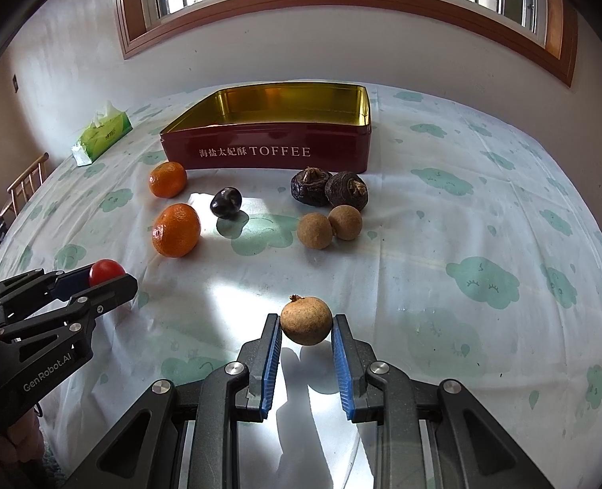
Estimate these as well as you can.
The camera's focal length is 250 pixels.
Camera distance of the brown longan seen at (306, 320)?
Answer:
Depth: 10.7 centimetres.
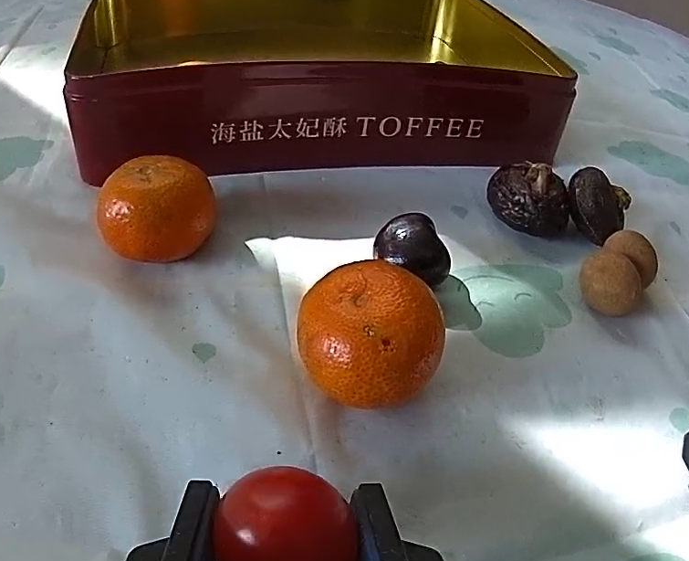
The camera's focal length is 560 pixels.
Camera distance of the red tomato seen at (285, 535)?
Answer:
Depth: 9.3 centimetres.
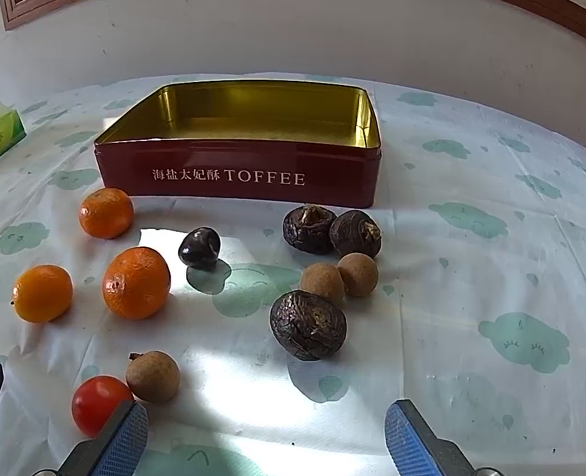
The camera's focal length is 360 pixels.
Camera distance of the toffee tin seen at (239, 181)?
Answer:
Depth: 27.2 centimetres.
